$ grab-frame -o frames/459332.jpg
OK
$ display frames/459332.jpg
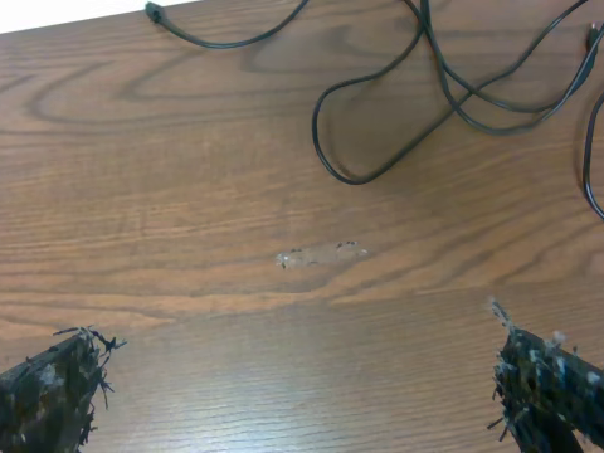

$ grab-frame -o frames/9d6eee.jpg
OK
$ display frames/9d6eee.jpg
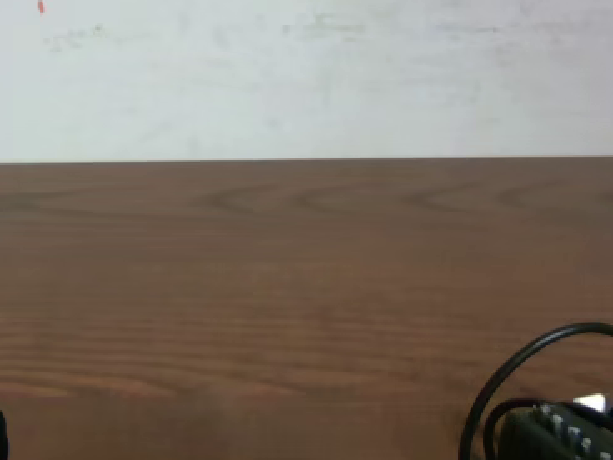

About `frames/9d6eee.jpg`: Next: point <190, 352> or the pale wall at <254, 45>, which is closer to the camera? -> point <190, 352>
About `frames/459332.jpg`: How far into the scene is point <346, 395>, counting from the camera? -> It's about 34.4cm away.
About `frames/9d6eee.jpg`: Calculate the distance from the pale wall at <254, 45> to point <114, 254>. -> Somewhere around 26.2cm.
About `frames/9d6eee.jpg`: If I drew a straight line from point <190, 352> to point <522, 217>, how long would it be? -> Looks like 33.8cm.
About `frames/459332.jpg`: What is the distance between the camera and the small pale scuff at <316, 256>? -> The camera is 37.5cm from the small pale scuff at <316, 256>.
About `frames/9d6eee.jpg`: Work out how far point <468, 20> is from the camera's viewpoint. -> It's about 56.8cm away.
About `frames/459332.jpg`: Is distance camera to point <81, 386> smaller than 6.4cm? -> nope
